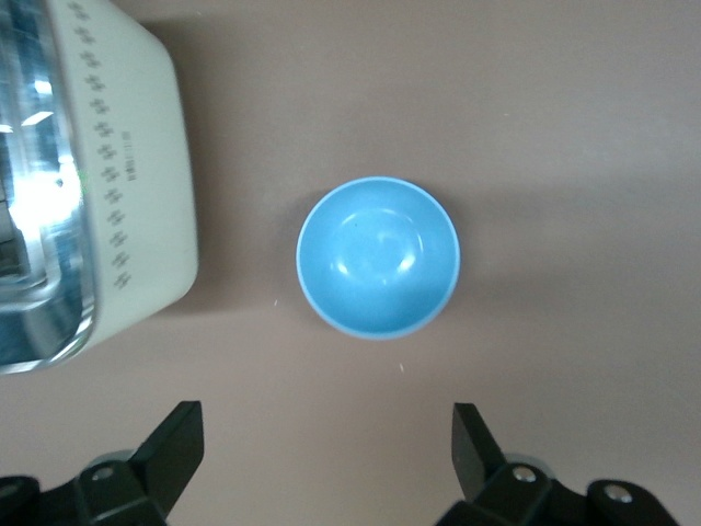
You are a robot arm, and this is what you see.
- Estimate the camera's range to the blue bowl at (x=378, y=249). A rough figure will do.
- 39 centimetres
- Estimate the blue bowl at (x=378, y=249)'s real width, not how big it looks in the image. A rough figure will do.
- 14 centimetres
